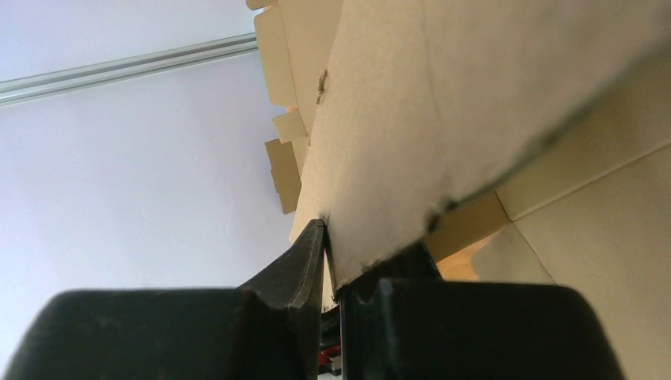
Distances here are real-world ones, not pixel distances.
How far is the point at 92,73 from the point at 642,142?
842mm

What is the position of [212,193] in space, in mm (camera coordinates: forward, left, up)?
(734, 259, -12)

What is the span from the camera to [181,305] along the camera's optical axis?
33 mm

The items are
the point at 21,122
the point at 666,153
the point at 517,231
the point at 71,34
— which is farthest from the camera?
the point at 21,122

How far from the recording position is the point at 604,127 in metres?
0.200

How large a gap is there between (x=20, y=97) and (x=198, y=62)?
1.098ft

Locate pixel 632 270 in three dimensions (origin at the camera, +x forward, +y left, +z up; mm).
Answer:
(215, -193, -53)

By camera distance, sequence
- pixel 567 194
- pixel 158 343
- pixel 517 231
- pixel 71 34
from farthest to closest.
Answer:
pixel 71 34 > pixel 517 231 > pixel 567 194 > pixel 158 343

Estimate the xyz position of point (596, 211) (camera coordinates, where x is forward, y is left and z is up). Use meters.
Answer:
(0.222, -0.175, -0.016)

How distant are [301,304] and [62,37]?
736 mm

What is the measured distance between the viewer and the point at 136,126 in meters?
0.703

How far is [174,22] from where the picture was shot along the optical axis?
2.102ft

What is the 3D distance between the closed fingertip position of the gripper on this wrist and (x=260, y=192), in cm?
63.5

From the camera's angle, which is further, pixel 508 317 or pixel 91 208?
pixel 91 208

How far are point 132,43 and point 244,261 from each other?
49.1 centimetres

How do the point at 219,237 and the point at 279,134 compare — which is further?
the point at 219,237

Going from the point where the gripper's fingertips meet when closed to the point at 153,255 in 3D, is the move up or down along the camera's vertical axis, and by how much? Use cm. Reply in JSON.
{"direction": "down", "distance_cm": 11.9}

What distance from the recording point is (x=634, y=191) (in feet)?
0.652

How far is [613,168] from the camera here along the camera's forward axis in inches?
8.01

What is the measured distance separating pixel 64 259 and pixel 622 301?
81.9cm

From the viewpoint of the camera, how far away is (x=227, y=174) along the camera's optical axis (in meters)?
0.748

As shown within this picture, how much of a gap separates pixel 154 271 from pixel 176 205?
0.453 ft

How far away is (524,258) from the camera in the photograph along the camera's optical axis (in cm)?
27.8

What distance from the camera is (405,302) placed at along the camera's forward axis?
3.3cm

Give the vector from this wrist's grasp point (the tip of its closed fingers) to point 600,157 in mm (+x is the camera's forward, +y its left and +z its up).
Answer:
(59, -173, 37)

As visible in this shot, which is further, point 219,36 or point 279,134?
point 219,36

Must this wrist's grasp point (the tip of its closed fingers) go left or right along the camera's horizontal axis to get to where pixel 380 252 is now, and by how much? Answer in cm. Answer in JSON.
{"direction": "right", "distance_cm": 1.9}
